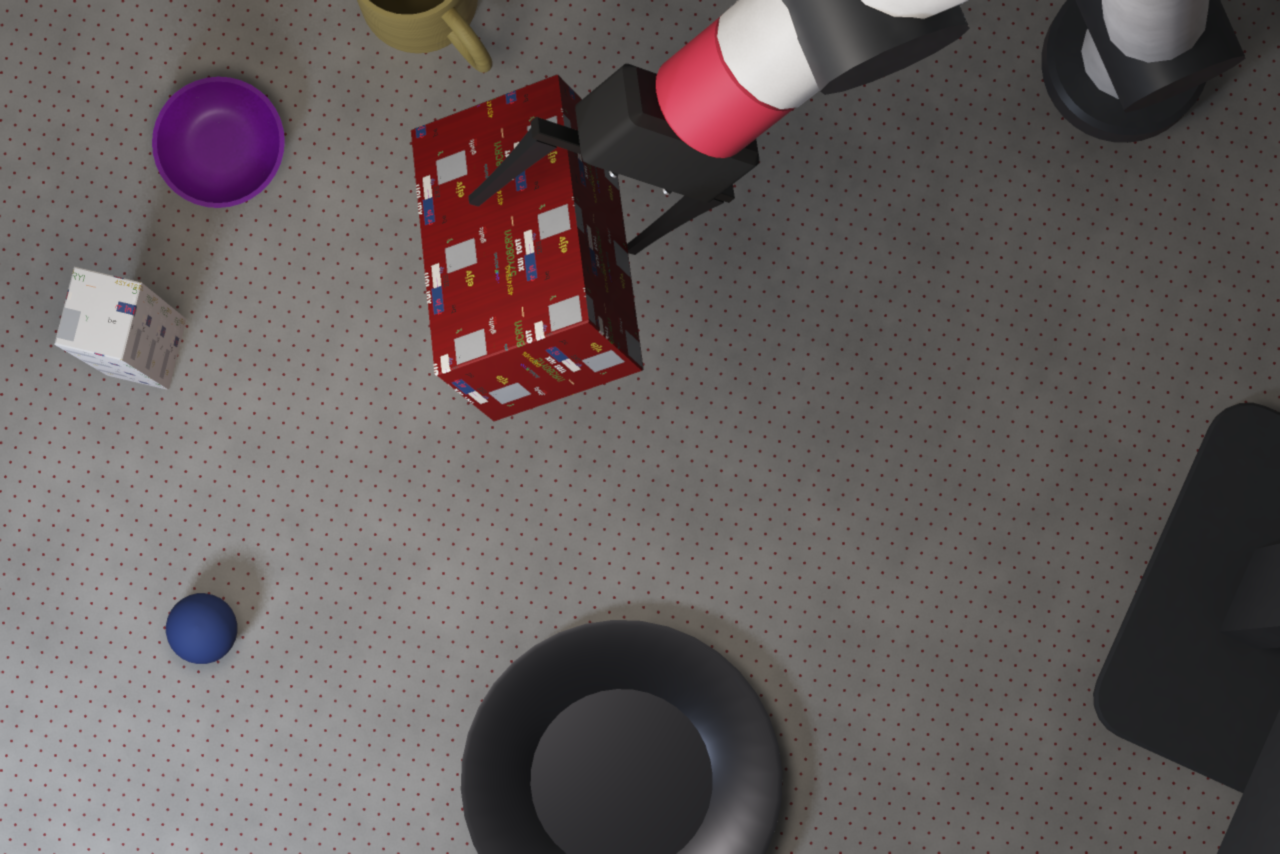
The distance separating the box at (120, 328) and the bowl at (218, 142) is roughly 0.22m.
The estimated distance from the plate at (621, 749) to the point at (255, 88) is 0.46m.
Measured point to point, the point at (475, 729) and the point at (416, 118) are 0.38m apart.
